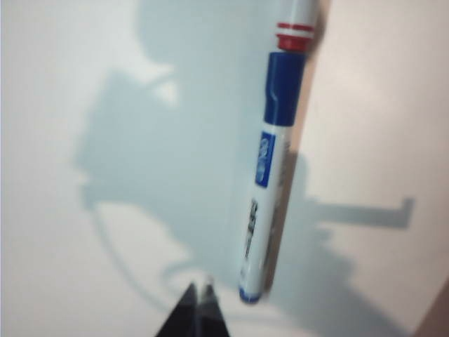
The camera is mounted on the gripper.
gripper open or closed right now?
Looks closed or nearly closed.
Compute the x-y correction (end-effector frame, no approach) needed to point the gripper at the blue-capped marker at [270, 175]. Use centimeters. Answer in a sentence.
To line the gripper up with the blue-capped marker at [270, 175], it should move 2.8 centimeters to the right and 0.1 centimeters up.
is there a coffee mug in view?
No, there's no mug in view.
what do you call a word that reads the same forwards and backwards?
It's called a palindrome.
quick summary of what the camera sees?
A white marker with a blue cap lies on a pale surface, end to end with a white item that has red bands, with a large shadow across them and dark gripper tips at the bottom edge.
Depth reading at the blue-capped marker at [270, 175] in centimeters? Answer in a sentence.
From the lens, the blue-capped marker at [270, 175] is about 15.6 centimeters away.
